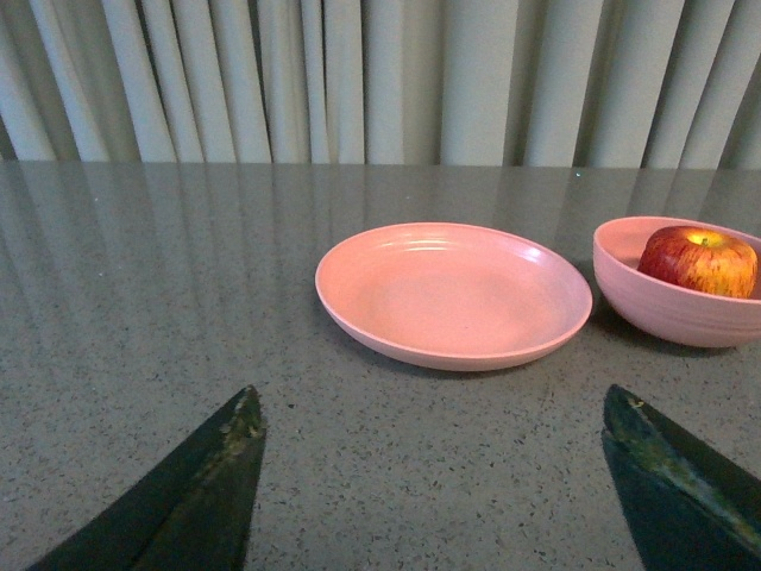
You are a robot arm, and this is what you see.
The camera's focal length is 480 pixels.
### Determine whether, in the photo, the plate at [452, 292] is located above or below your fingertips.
Above.

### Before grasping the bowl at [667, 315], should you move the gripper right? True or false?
True.

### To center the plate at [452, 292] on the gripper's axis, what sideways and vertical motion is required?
Right 1.9 inches; down 4.6 inches.

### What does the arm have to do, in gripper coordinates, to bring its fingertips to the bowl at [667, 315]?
Right 6.6 inches; down 3.5 inches; forward 6.5 inches.

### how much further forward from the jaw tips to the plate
Approximately 9.6 inches.

